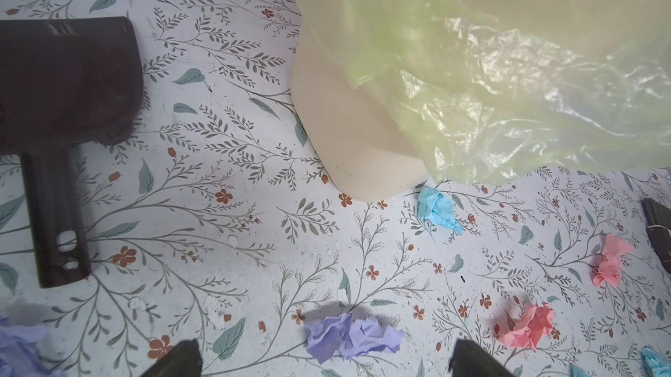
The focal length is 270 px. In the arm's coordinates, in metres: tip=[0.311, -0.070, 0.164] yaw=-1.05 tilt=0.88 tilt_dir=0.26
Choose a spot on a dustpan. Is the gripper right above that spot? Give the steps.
Dustpan: at (44, 85)
Going straight down, the gripper lands at: (269, 333)
Gap right in the picture: about -0.213 m
Gap up in the picture: about 0.196 m
Picture right, in the arm's axes = (cos(yaw), sin(yaw)) = (cos(-1.05), sin(-1.05)) = (0.498, -0.867)
Picture up, in the arm's axes = (-sin(yaw), cos(yaw)) = (0.867, 0.498)
Move = gap right * picture right + gap up * picture up = -0.213 * (0.498, -0.867) + 0.196 * (0.867, 0.498) = (0.064, 0.282) m
Target = tip + move = (0.311, -0.070) + (0.064, 0.282) = (0.375, 0.212) m
Distance to move = sqrt(0.064^2 + 0.282^2) = 0.289 m
Lined up (within 0.02 m)? 0.289 >= 0.02, so no
